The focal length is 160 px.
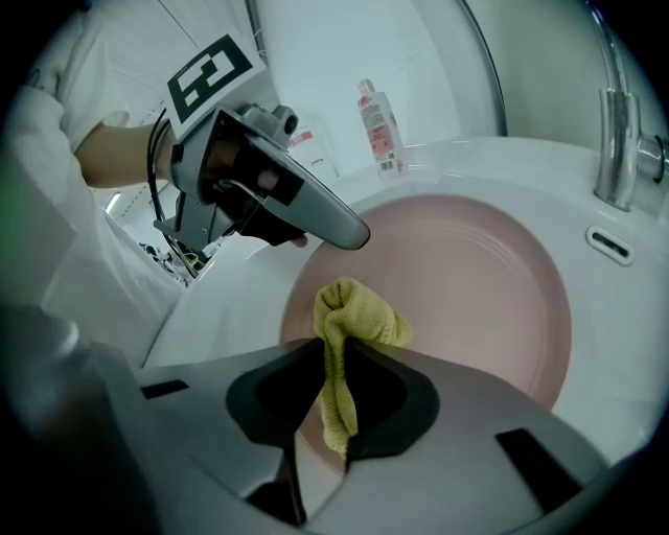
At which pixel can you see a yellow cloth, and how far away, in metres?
(359, 317), 0.107 metres

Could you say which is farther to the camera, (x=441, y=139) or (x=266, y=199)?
(x=441, y=139)

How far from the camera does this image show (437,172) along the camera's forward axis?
0.740 ft

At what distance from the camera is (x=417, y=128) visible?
277mm

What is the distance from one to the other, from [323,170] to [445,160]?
3.565 feet

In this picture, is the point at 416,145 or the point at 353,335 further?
the point at 416,145

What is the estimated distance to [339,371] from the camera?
0.102m

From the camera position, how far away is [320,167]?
3.696 feet

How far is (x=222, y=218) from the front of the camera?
0.099 meters

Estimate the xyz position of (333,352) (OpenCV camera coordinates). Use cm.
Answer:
(-0.1, 6.2, 10.1)

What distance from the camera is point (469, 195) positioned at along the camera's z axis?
162mm

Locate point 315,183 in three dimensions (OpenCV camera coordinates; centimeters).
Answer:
(-1.1, -4.6, 8.4)

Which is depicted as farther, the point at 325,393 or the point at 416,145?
the point at 416,145

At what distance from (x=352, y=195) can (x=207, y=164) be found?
0.254m

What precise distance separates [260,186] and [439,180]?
25.0 centimetres

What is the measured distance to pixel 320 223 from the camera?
0.099 m

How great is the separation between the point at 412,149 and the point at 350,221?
0.360 m

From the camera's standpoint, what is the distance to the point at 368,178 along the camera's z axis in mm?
356
